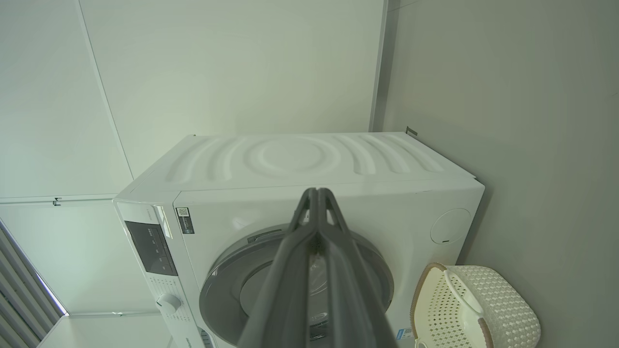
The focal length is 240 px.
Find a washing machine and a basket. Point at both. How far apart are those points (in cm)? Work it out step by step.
Washing machine: at (300, 160), depth ~ 68.0 cm
Basket: at (497, 309), depth ~ 44.6 cm
Difference across the image ~ 50.6 cm
Depth difference = 68.0 - 44.6 = 23.4 cm
Straight-line distance = sqrt(difference across the image**2 + depth difference**2) = sqrt(50.6**2 + 23.4**2) = 55.7 cm
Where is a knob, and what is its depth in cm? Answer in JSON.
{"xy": [168, 304], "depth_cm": 57.6}
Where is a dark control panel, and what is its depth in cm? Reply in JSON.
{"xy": [149, 246], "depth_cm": 50.7}
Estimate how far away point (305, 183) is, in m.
0.551
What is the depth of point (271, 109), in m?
1.030
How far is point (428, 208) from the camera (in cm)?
53.5
